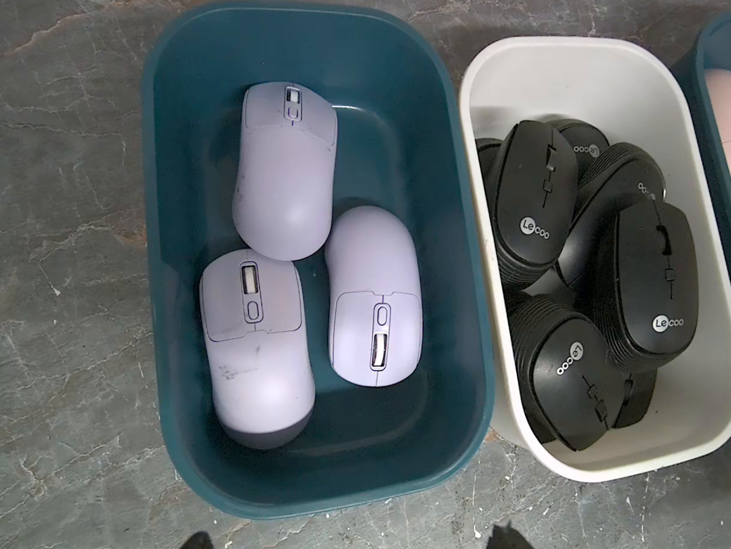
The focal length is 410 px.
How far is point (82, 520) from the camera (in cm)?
22.8
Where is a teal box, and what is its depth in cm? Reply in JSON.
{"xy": [386, 440], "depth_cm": 25.9}
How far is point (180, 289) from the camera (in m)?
0.212
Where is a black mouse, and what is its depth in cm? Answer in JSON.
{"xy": [531, 181], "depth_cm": 24.1}
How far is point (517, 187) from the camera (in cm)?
24.0
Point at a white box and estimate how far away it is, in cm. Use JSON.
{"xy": [600, 82], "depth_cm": 28.1}
